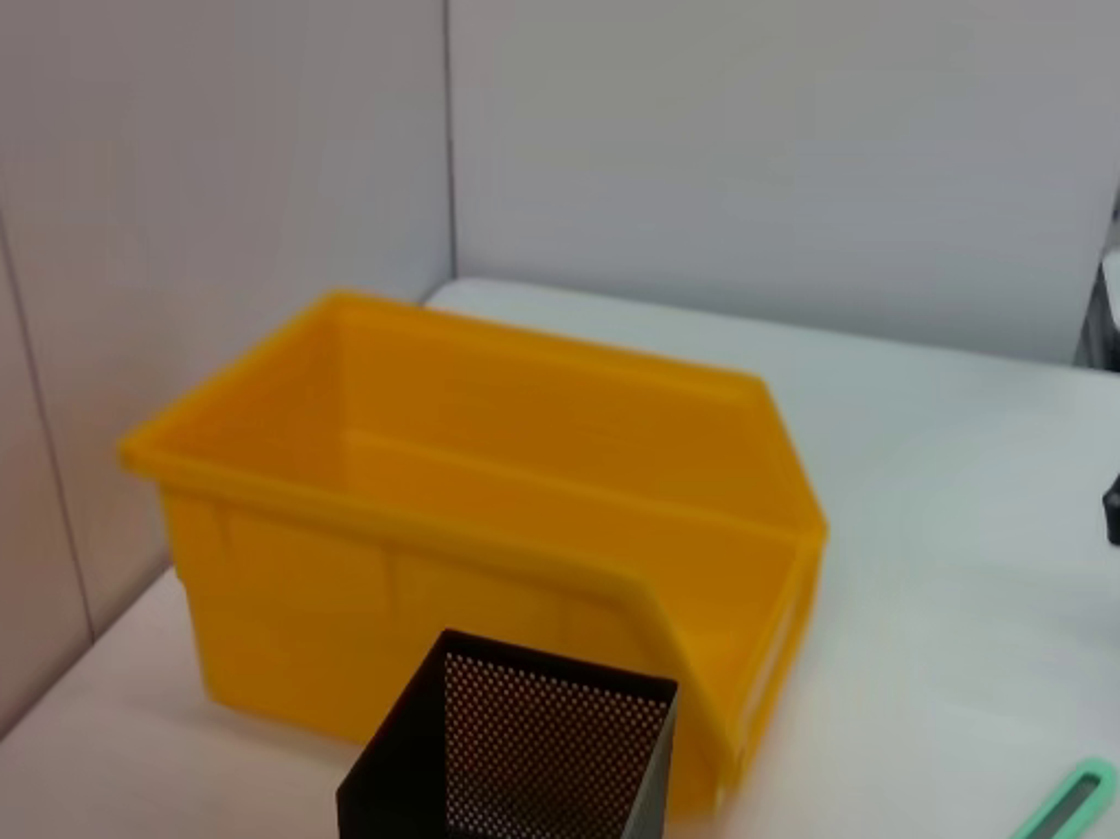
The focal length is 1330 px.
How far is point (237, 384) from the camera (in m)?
0.487
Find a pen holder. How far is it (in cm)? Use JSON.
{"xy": [503, 805], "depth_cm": 41.8}
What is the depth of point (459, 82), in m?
0.809
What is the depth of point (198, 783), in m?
0.483
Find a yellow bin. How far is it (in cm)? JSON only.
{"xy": [404, 472], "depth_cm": 56.6}
